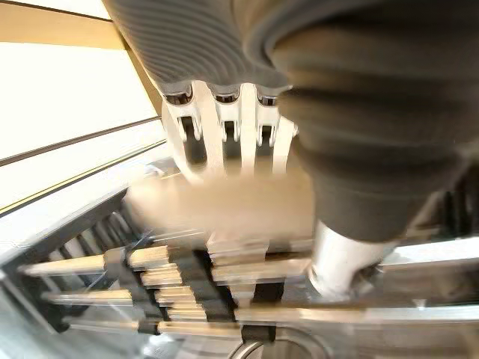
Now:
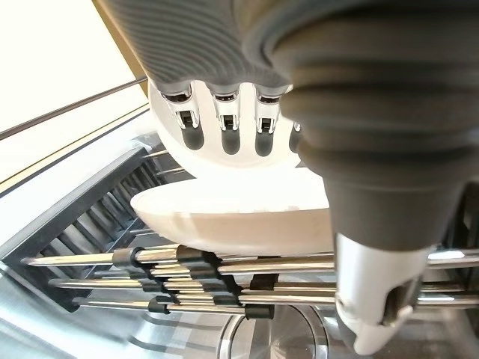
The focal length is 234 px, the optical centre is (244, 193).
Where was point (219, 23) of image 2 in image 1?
on the gripper
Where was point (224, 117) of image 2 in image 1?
[225, 123]
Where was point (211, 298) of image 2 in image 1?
[203, 313]
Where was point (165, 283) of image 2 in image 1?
[155, 293]
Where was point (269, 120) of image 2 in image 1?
[269, 127]
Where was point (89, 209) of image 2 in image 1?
[94, 225]
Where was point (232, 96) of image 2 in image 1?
[232, 97]
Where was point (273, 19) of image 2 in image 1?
on the gripper
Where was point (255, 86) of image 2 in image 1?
[256, 86]
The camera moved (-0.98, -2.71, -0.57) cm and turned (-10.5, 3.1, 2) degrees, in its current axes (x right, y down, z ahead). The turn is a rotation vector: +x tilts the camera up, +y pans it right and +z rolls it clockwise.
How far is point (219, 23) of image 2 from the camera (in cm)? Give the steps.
In image 1: it moves with the camera, so can't triangulate
Depth by eye ≈ 6.1 cm
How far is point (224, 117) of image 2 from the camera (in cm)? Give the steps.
In image 1: (225, 123)
Lens distortion: small
With the camera's turn undone = (225, 123) rotated by (10.5, -3.1, -2) degrees = (207, 73)
Disparity in y = 73 − 117 = -44 px
Pixels from centre = 73 − 193 = -120 px
Depth = (focal length × move down − pixels from centre × move ahead) / disparity = (234 × (-2.71) − (-120) × (-0.57)) / (-44) = (-634.14 − 68.4) / (-44) = -702.54 / (-44) = 16.0 cm
